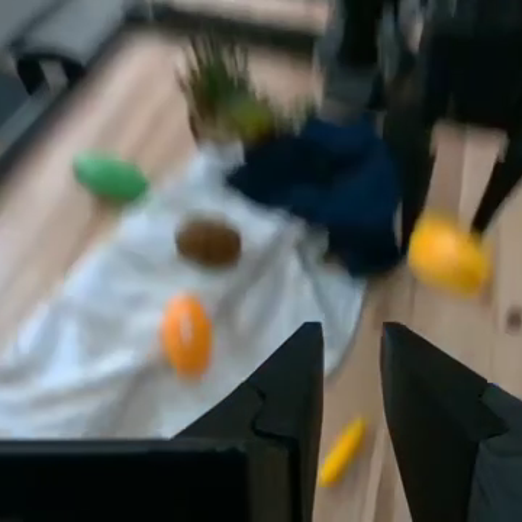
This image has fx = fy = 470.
Question: I need to know whether the white cloth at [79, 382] is less than 20 cm from the hand's fingertips. Return a boolean.
Answer: false

Question: Lateral shift needed to align the end effector with the brown ball?
Answer: 11.8 cm left

Question: How far must the jaws travel forward to reach the level of the brown ball?
Answer: roughly 34.9 cm

